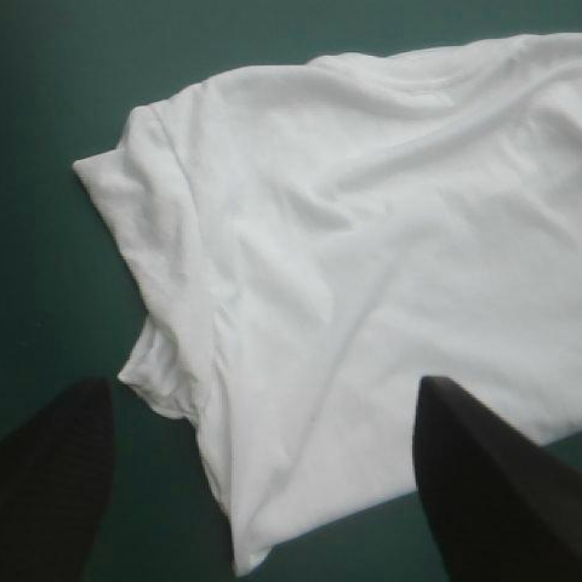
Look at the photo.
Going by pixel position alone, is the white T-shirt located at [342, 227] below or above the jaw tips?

Above.

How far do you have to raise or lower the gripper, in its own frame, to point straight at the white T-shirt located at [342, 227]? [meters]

Down: 0.049 m.

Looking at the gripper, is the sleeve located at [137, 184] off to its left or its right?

Left.

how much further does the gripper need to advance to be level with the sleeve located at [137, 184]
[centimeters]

About 26.9 cm.

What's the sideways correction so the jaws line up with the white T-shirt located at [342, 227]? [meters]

Right: 0.053 m.

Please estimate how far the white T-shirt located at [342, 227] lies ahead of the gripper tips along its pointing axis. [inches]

About 11.1 in.

